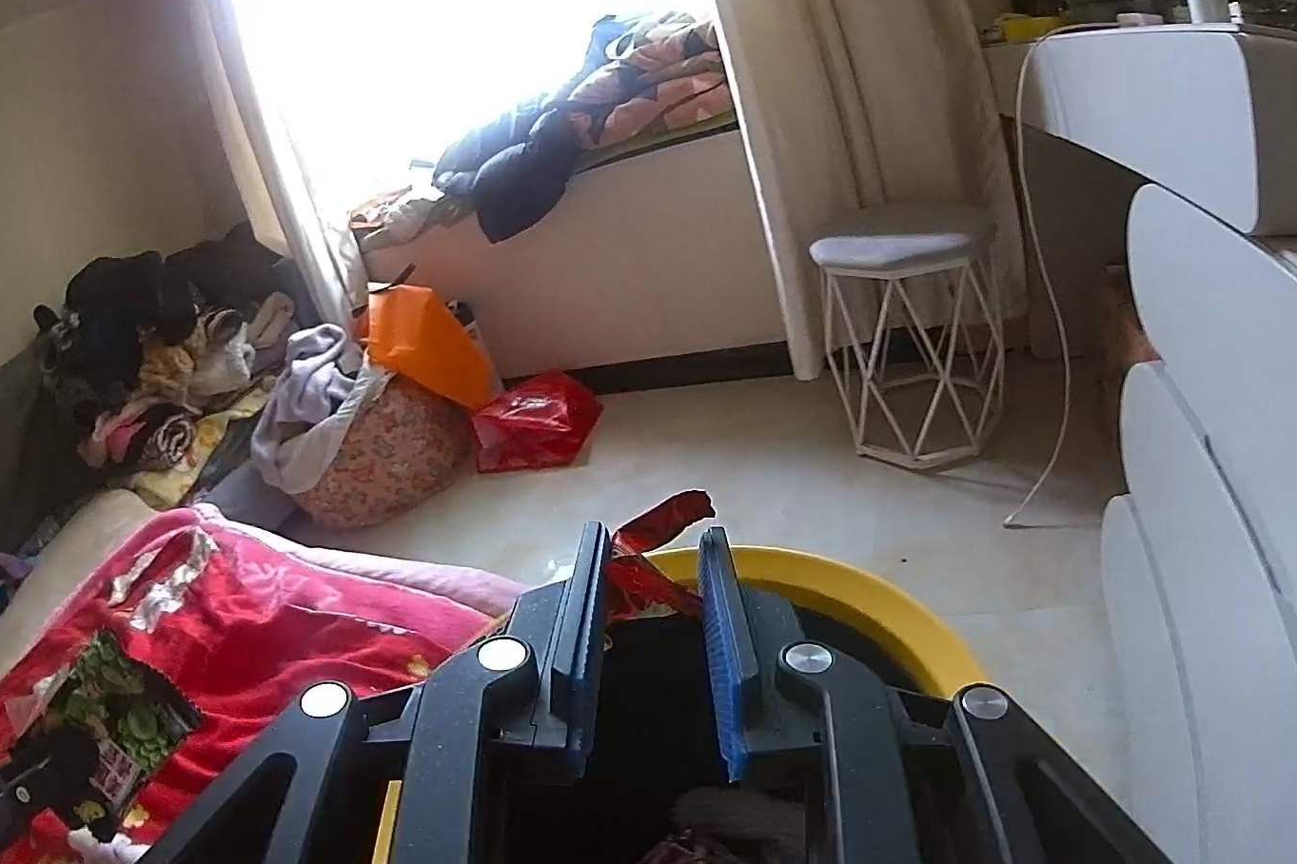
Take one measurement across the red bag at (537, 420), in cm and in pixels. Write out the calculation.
Actual size ≈ 35.1 cm
Edge pixels: (473, 428), (599, 414)
Apparent size = sqrt((599 - 473)^2 + (428 - 414)^2) = 127 px
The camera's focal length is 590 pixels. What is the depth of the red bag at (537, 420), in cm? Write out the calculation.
Distance = focal length * actual size / apparent size = 590 * 35.1 / 127 = 163.1 cm
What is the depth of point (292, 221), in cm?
156.5
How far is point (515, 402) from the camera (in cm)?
159.7
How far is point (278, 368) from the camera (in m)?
1.611
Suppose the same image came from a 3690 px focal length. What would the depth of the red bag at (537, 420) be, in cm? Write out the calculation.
Distance = focal length * actual size / apparent size = 3690 * 35.1 / 127 = 1019.8 cm
